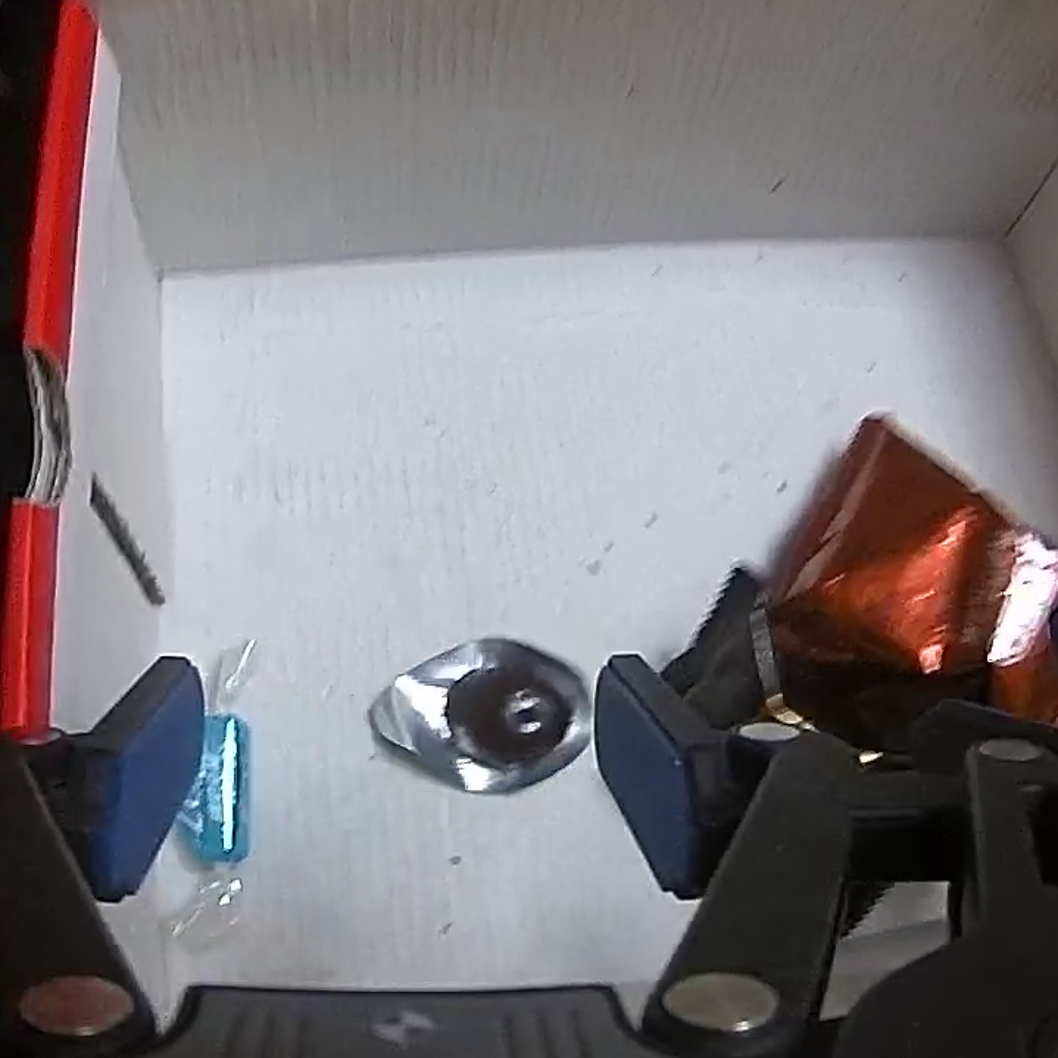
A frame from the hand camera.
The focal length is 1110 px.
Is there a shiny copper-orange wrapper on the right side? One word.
Yes
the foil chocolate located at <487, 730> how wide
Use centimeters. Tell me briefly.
My estimate is 4.6 cm.
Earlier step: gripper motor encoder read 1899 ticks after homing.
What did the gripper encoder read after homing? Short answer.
1899 ticks
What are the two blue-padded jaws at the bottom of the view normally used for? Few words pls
gripping and picking up objects
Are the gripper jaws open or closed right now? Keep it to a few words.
open, jaws apart
